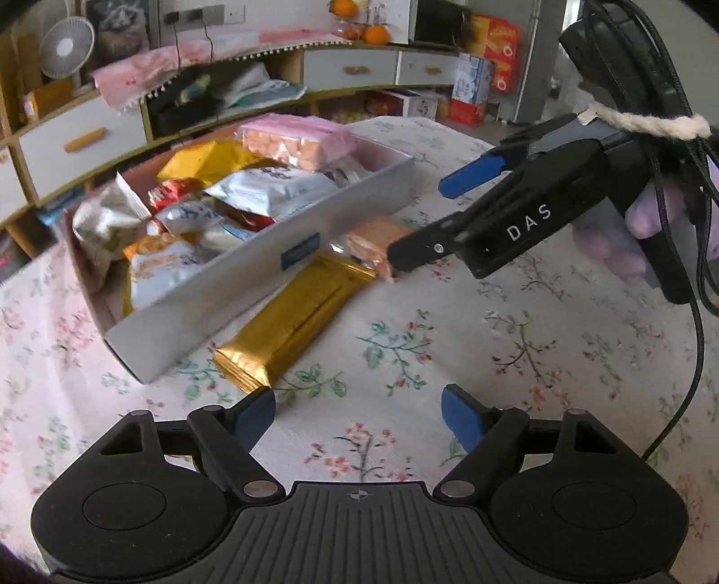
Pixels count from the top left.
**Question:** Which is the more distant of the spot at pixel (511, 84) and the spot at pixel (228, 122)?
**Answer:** the spot at pixel (511, 84)

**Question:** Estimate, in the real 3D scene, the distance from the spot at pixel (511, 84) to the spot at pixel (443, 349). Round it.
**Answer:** 188 cm

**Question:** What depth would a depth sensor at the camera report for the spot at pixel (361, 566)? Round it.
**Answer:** 4 cm

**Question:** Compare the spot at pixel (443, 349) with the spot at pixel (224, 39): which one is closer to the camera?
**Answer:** the spot at pixel (443, 349)

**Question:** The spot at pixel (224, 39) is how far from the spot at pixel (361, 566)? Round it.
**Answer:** 115 cm

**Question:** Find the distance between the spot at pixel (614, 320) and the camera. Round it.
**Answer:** 21 cm

